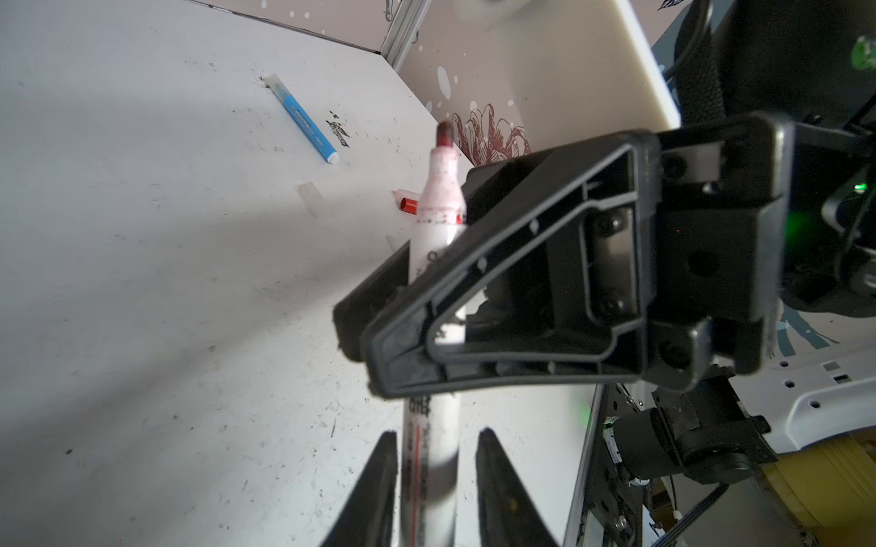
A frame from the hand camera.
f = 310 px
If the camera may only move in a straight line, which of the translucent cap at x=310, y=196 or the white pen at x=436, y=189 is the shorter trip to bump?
The white pen.
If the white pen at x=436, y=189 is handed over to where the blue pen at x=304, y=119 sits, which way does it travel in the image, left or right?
Left.
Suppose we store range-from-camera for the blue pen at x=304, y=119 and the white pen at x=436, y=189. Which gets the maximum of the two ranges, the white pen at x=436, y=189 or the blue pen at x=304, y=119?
The blue pen.
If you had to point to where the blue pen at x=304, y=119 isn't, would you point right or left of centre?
Right.
